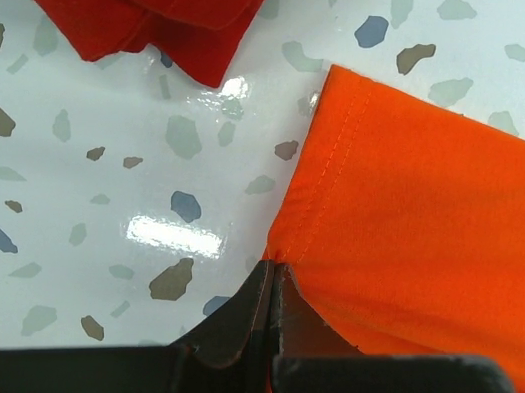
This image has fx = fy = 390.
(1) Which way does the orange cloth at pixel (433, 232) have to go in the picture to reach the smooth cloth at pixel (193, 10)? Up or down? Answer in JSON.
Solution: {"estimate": "up"}
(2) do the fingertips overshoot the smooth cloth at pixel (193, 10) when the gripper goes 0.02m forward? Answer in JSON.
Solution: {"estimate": false}
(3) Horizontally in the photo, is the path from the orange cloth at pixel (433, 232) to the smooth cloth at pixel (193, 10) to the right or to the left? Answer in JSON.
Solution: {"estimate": "left"}
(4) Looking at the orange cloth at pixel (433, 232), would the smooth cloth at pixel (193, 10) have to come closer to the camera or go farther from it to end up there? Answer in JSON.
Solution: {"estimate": "farther"}
